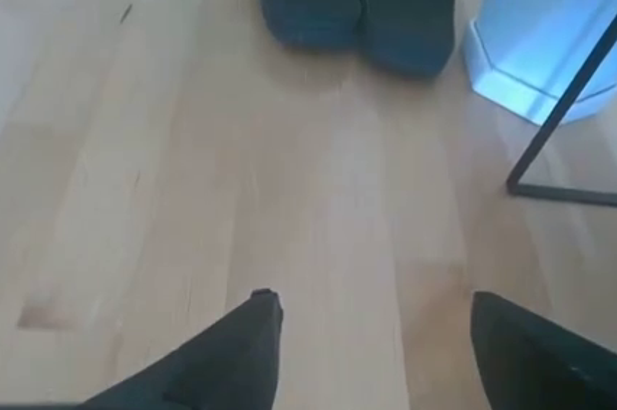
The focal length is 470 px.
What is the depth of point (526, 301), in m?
0.277
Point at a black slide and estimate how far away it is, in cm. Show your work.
Pixel: (406, 12)
Opposite edges: (361, 33), (452, 33)
Span in the image = 452 − 361 = 91 px
True span ≈ 7.3 cm
Distance from the camera = focal length × true span / span in the image = 470 × 7.3 / 91 = 37.7 cm
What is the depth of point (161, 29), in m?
0.356
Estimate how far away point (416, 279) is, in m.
0.272
